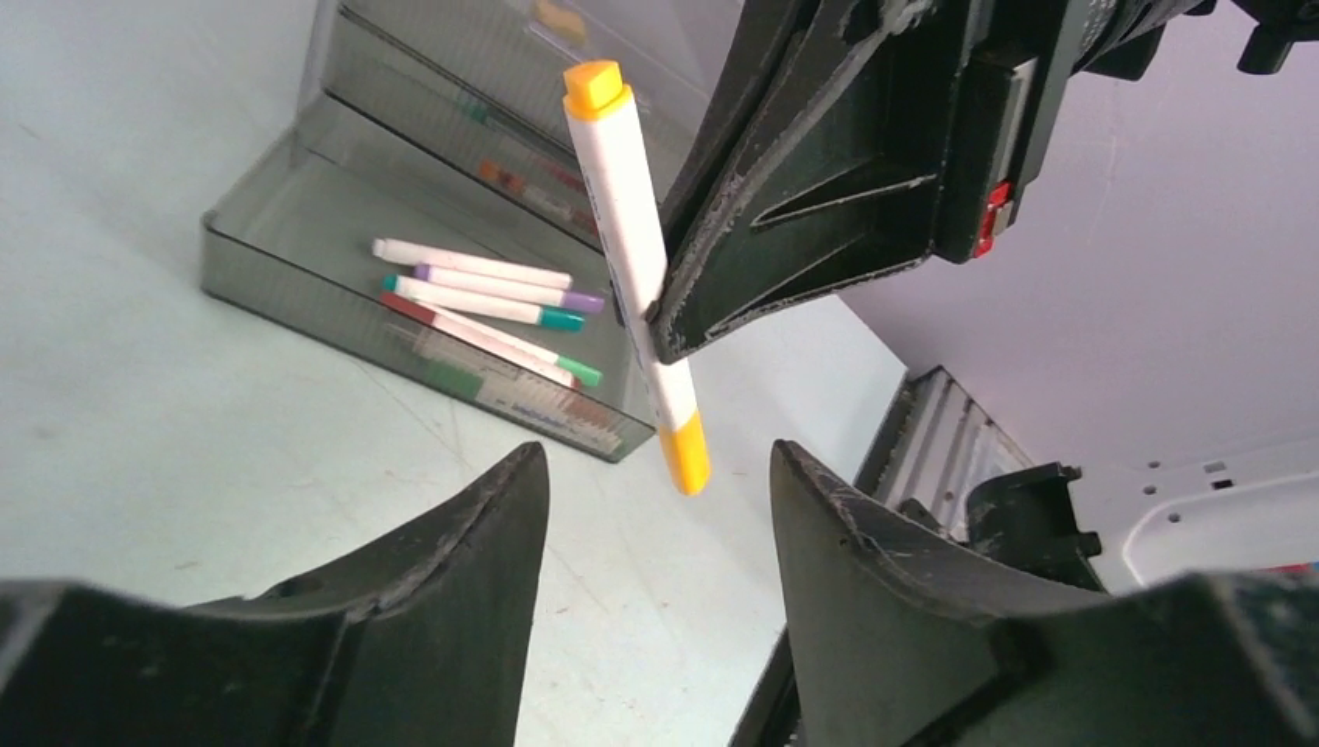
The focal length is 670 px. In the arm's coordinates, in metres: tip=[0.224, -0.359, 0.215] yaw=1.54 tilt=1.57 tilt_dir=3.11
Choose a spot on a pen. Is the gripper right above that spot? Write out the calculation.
Pen: at (442, 276)
Spot straight below the gripper: (403, 680)
Error right in the image: about -0.036 m (measured parallel to the ground, though from here the point appears right of the landing spot)
Error up in the image: about 0.213 m
Image right, in the arm's axes = (cos(yaw), sin(yaw)) = (cos(1.54), sin(1.54)) = (0.031, 1.000)
Image up, in the arm's axes = (-sin(yaw), cos(yaw)) = (-1.000, 0.031)
Move = error right * image right + error up * image up = -0.036 * (0.031, 1.000) + 0.213 * (-1.000, 0.031) = (-0.214, -0.029) m
Goal = tip + move = (0.224, -0.359) + (-0.214, -0.029) = (0.010, -0.388) m
Distance to move = sqrt((-0.214)^2 + (-0.029)^2) = 0.216 m
Lined up (within 0.02 m)? 0.216 >= 0.02, so no
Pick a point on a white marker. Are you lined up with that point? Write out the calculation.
White marker: at (400, 252)
Spot straight below the gripper: (403, 680)
Error right in the image: about -0.061 m
Error up in the image: about 0.218 m
Image right, in the arm's axes = (cos(yaw), sin(yaw)) = (cos(1.54), sin(1.54)) = (0.031, 1.000)
Image up, in the arm's axes = (-sin(yaw), cos(yaw)) = (-1.000, 0.031)
Move = error right * image right + error up * image up = -0.061 * (0.031, 1.000) + 0.218 * (-1.000, 0.031) = (-0.220, -0.054) m
Goal = tip + move = (0.224, -0.359) + (-0.220, -0.054) = (0.004, -0.413) m
Distance to move = sqrt((-0.220)^2 + (-0.054)^2) = 0.227 m
Lined up (within 0.02 m)? 0.227 >= 0.02, so no
